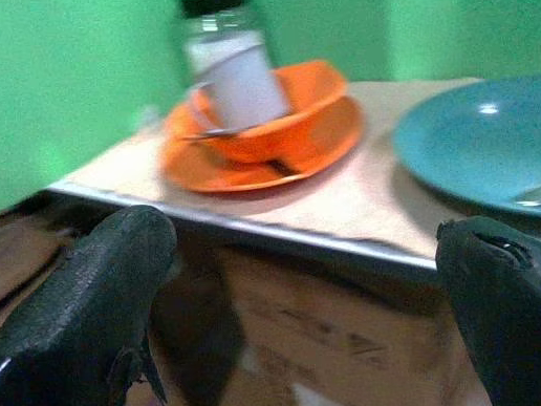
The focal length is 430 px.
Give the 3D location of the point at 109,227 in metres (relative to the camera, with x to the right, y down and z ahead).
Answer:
(-0.031, 0.005, 0.082)

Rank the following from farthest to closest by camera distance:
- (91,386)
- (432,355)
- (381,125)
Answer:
(432,355) > (381,125) > (91,386)

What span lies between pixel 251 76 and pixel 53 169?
0.882 feet

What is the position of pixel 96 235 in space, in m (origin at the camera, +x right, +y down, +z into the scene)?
(-0.032, 0.006, 0.079)

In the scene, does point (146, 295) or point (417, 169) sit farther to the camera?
point (417, 169)

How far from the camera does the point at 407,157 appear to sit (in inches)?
12.23

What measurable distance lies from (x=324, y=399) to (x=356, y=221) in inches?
19.93

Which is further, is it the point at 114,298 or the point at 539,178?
the point at 539,178

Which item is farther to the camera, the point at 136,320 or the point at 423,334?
the point at 423,334

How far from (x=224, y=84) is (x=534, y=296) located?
1.168 ft

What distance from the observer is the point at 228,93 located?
392mm

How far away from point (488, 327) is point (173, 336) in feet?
2.538

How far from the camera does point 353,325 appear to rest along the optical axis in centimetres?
52.8

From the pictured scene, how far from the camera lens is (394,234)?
28.2cm

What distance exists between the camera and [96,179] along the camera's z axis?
1.549 ft

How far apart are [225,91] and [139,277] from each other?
1.096 feet

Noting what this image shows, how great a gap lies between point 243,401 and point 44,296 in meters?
0.940

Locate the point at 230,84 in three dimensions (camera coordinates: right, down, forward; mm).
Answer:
(-37, -108, 389)

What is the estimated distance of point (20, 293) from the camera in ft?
2.089

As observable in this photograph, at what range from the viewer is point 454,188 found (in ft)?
0.848

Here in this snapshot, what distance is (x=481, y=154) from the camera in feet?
1.102

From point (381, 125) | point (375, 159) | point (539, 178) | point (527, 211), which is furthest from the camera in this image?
point (381, 125)

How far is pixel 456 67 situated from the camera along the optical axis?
481mm
